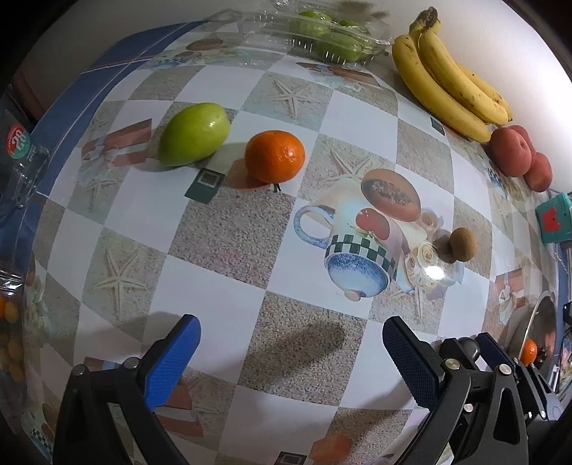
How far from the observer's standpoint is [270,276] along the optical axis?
0.128 metres

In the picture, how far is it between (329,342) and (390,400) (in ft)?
0.230

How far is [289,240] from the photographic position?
0.437 ft

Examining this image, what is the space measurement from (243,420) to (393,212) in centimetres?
17.5

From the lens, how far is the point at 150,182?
0.130 meters

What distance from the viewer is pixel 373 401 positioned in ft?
0.385

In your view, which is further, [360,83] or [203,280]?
[360,83]

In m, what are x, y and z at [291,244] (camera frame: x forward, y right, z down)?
(0.133, 0.001, -0.004)

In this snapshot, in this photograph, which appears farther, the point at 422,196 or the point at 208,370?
the point at 422,196

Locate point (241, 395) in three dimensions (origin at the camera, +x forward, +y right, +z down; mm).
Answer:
(111, -29, 88)

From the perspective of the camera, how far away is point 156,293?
0.117m

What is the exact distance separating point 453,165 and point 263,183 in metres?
0.188

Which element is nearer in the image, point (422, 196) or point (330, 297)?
point (330, 297)

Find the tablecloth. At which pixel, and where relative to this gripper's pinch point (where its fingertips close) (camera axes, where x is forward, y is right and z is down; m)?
[222,236], offset (-0.001, -0.041, -0.044)

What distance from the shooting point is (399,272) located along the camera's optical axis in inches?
5.39

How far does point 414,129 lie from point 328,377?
22.6 centimetres

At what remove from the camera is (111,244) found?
11.9 centimetres

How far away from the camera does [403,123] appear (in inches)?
6.50

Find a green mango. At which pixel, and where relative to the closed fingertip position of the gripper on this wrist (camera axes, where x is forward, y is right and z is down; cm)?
(194, 134), offset (-2.1, -5.7, -10.5)

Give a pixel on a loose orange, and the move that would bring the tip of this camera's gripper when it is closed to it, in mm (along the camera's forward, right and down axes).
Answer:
(274, 156), offset (-18, -8, -87)
